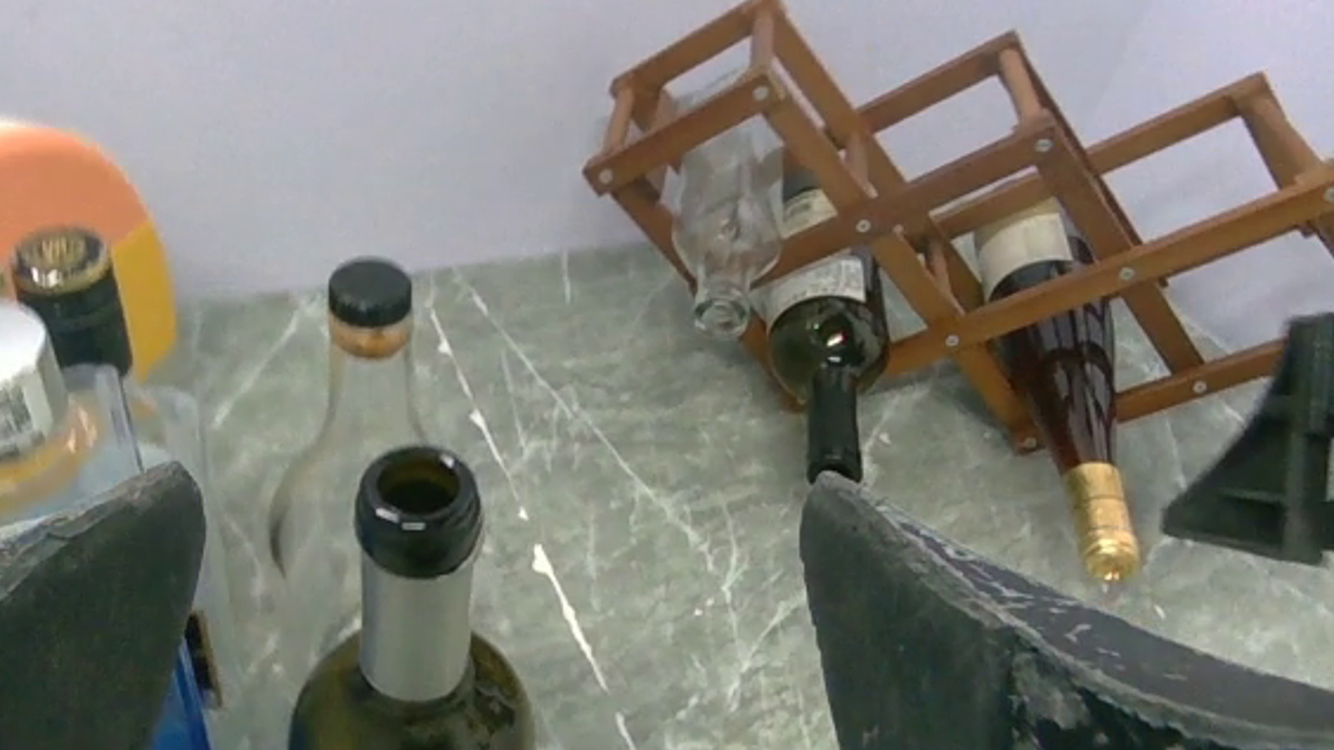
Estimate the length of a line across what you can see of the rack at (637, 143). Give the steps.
True size ≈ 20.4 cm
Opposite edges: (976, 390), (1032, 66)
Apparent size = √((1032 − 976)² + (390 − 66)²) = 329 px
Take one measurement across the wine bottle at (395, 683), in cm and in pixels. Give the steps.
True size ≈ 6.2 cm
Opposite edges: (306, 683), (519, 683)
Apparent size = 519 − 306 = 213 px
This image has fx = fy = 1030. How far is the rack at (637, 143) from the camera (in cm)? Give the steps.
Depth = focal length × true size ÷ apparent size = 1030 × 20.4 ÷ 329 = 63.9 cm
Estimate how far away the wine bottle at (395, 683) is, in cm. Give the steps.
Depth = focal length × true size ÷ apparent size = 1030 × 6.2 ÷ 213 = 30.0 cm
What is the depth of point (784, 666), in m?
0.55
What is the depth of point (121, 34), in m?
0.61
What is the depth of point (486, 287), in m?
0.78
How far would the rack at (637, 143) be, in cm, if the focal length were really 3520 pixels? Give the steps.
Depth = focal length × true size ÷ apparent size = 3520 × 20.4 ÷ 329 = 218.3 cm
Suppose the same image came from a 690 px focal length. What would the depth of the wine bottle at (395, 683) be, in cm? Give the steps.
Depth = focal length × true size ÷ apparent size = 690 × 6.2 ÷ 213 = 20.1 cm
